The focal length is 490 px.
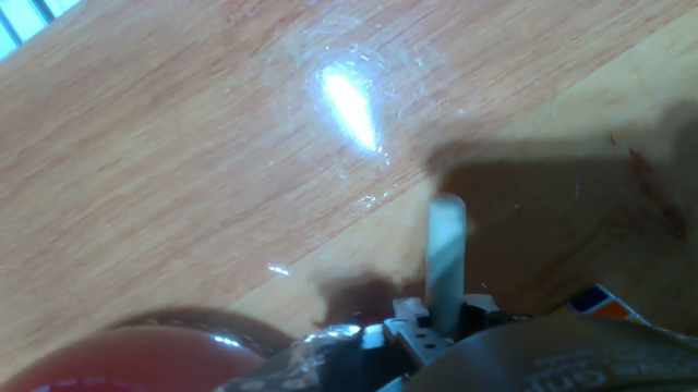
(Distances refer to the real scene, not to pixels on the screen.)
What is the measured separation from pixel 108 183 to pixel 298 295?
0.368 ft

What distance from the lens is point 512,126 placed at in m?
0.236

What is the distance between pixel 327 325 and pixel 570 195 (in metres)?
0.137

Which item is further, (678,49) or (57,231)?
(57,231)

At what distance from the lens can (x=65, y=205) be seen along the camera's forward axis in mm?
255

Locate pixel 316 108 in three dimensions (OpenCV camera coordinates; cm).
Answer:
(-1.9, -4.4, 24.1)

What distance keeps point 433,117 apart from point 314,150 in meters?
0.060

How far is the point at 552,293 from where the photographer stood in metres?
0.245

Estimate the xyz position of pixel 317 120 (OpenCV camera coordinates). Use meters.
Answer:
(-0.019, -0.039, 0.241)

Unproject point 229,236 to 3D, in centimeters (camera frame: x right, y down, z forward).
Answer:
(-6.5, 1.9, 25.2)

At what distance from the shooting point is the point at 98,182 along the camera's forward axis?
253 mm

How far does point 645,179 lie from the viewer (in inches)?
9.25

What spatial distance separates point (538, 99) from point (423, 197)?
0.231ft

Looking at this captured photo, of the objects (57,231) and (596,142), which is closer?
(596,142)

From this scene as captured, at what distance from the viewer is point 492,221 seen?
24.2cm

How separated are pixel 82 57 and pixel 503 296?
0.787 feet

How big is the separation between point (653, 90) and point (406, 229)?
13.1cm

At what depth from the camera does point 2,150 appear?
25.3 cm

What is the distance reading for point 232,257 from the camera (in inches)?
9.98

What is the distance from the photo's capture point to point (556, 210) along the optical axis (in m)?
0.240
